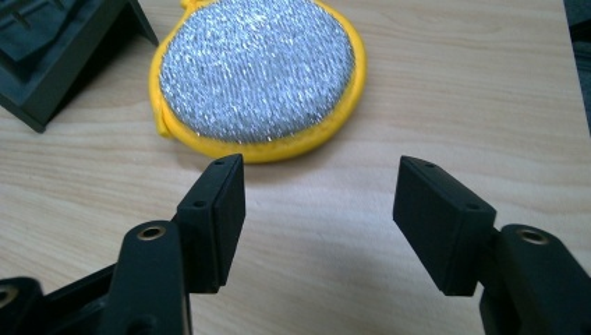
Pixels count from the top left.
what depth is the basket @ <62, 63> at
[inches] Approximately 6.6 inches.
What is the distance between the scrubber @ <257, 71> and the surface at <378, 43>, measured point to point in inches? Approximately 3.7 inches.
Is the separation between the scrubber @ <257, 71> and the camera under 2 inches? Write 1 for yes and 0 for no. 0
How far does the surface at <378, 43> lie from the point of view of this shot in inches? Approximately 7.7 inches.
What's the distance from my viewpoint to the surface at <201, 198> in inches? Approximately 2.9 inches.
How much distance lies between the basket @ <62, 63> and the surface at <201, 198>, point to point in inches? Approximately 6.2 inches.
